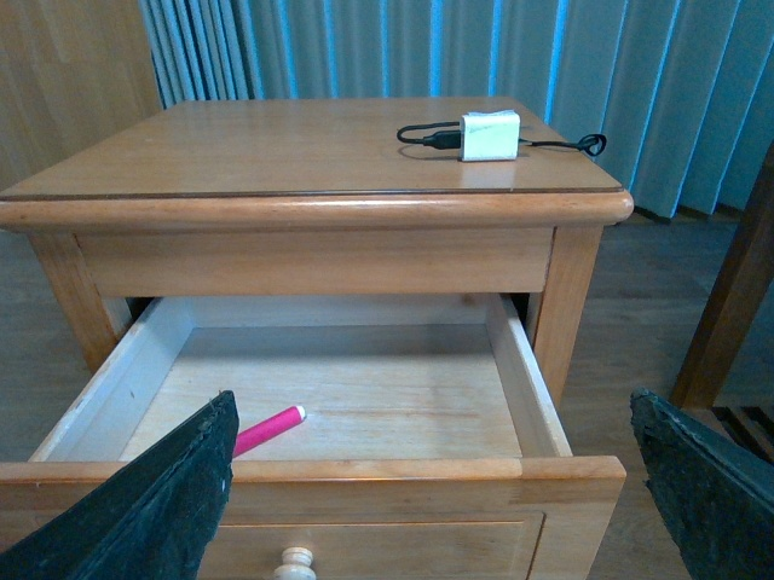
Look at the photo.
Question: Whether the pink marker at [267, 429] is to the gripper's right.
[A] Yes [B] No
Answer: B

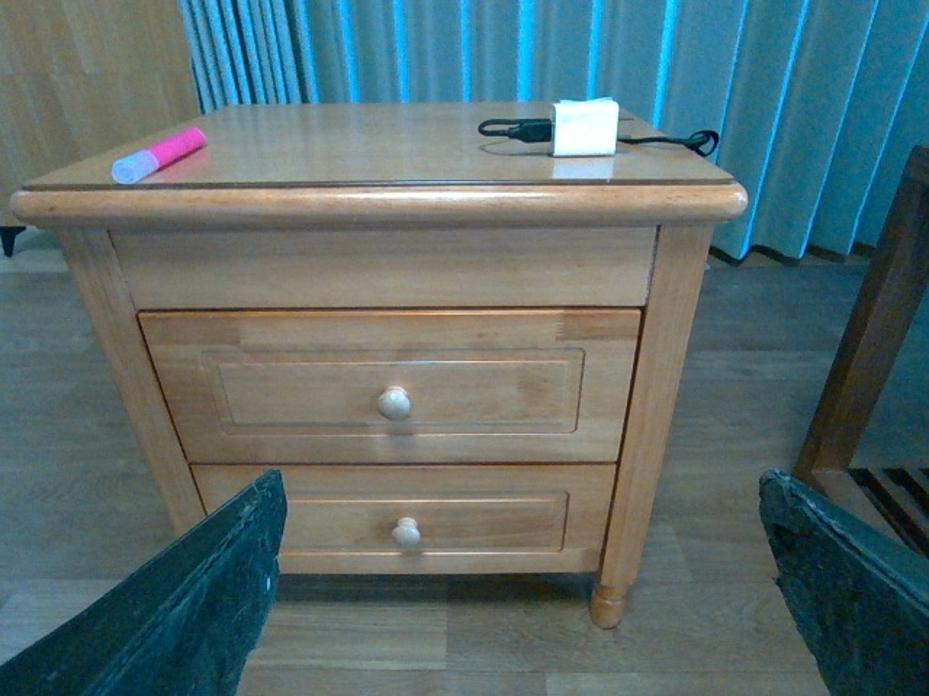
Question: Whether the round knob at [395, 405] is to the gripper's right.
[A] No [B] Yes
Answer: A

